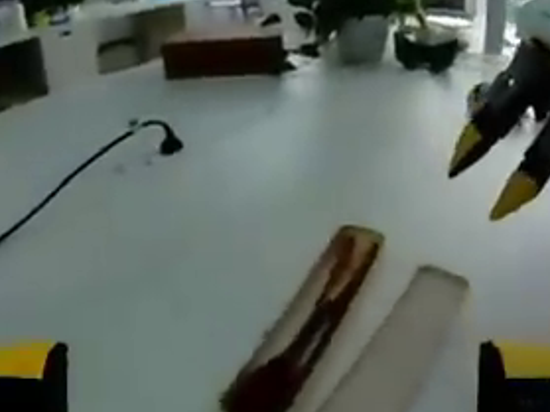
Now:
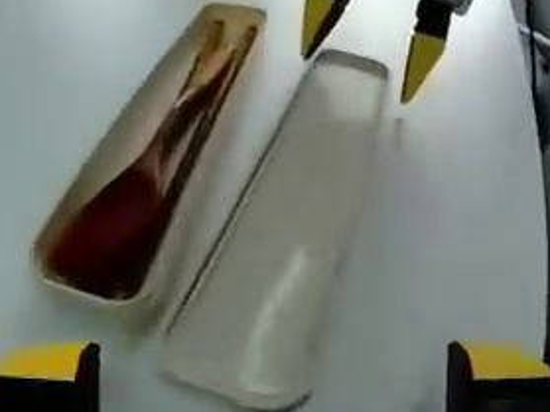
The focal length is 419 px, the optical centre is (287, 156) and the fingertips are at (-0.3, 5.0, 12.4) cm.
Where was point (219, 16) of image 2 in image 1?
[351, 234]
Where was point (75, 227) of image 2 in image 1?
[243, 386]
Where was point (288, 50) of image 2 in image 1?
[406, 251]
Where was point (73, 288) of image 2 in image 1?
out of view
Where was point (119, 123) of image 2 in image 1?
[280, 321]
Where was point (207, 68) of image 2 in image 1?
[337, 284]
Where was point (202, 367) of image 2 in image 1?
out of view
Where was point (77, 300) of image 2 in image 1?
out of view
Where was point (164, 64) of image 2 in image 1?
[309, 280]
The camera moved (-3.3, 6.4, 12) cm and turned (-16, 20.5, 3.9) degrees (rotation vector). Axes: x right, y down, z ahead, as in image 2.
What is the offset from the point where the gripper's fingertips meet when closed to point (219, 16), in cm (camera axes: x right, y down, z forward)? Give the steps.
Match in image 1: (351, 234)
Lens distortion: too large to triangulate
Estimated depth ≈ 30.0 cm
Right of the camera ≈ -5.1 cm
Down from the camera ≈ -10.5 cm
From the fingertips = (right, down, depth) − fingertips = (-5.1, -10.5, 30.0) − (-0.3, 5.0, 12.4) = (-4.8, -15.5, 17.6) cm
Between the fingers? no
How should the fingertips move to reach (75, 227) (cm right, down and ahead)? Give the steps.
Match in image 1: (243, 386)
Lens distortion: too large to triangulate
Estimated depth ≈ 15.0 cm
Right of the camera ≈ -8.4 cm
Down from the camera ≈ 2.9 cm
From the fingertips = (right, down, depth) − fingertips = (-8.4, 2.9, 15.0) − (-0.3, 5.0, 12.4) = (-8.1, -2.1, 2.6) cm
Between the fingers? no
